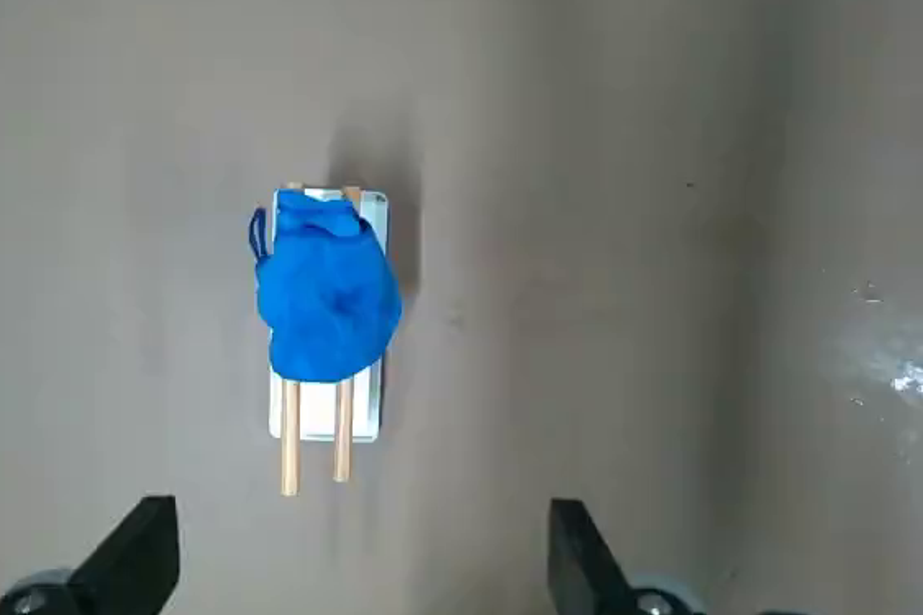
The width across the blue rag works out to 99 millimetres.
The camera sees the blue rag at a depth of 454 millimetres.
